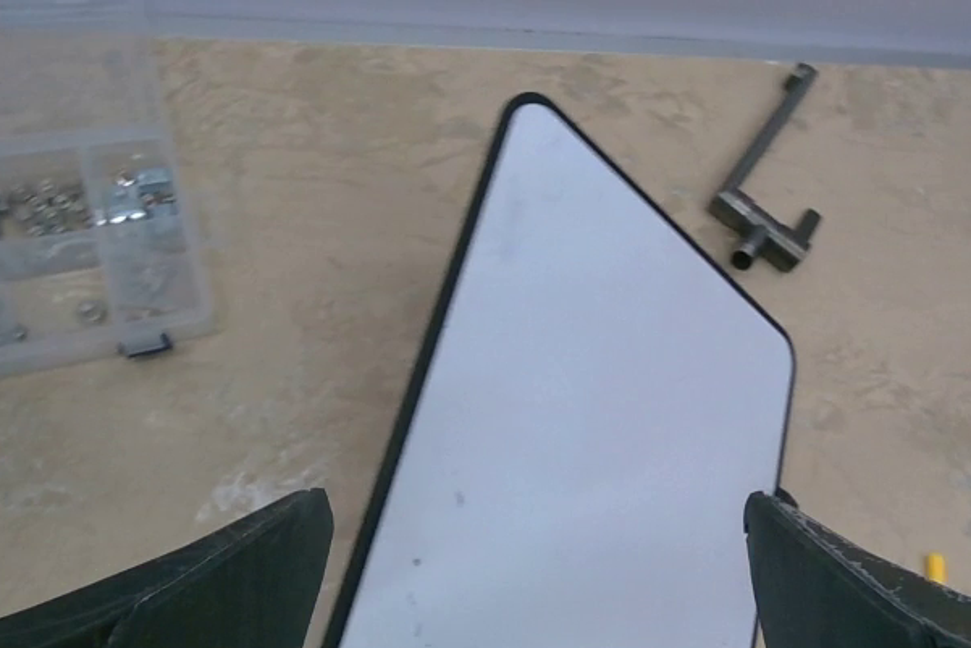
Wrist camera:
In the pointing direction, the distance still to close between the jaws and the board at pixel (585,487) is 113mm.
For the fingers to line up with the board at pixel (585,487), the hand should shift 15mm to the right.
